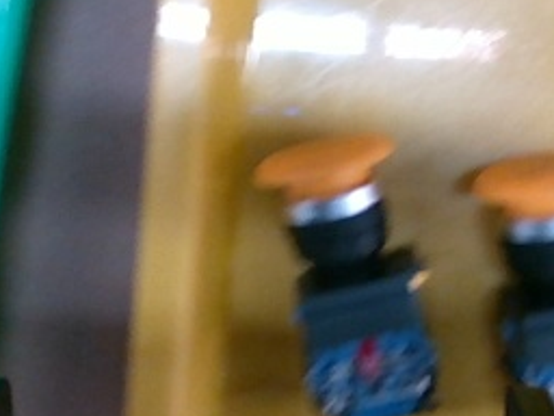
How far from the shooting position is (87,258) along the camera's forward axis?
0.857 ft

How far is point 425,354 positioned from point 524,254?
0.040 m

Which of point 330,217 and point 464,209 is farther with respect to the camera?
point 464,209

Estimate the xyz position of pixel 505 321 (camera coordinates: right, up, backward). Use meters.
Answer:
(0.067, -0.033, -0.247)

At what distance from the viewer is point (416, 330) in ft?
0.775

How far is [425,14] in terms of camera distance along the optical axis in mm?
247

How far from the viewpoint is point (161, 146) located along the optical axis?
0.231m

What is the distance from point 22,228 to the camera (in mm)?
260

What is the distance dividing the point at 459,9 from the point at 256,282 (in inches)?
4.08

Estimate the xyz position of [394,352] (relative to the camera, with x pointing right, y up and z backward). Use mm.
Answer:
(33, -39, -237)

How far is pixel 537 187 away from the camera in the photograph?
0.230 metres

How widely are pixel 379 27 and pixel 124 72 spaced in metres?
0.078

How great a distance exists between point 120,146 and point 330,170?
68 mm

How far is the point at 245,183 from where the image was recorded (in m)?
0.257

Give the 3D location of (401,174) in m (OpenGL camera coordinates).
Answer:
(0.038, 0.011, -0.256)

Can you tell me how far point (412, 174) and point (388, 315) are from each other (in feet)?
0.150

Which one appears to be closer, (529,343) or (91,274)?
(529,343)

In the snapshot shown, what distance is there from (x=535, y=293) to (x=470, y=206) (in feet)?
0.109

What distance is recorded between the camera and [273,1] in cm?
24.7

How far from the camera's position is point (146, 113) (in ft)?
0.836
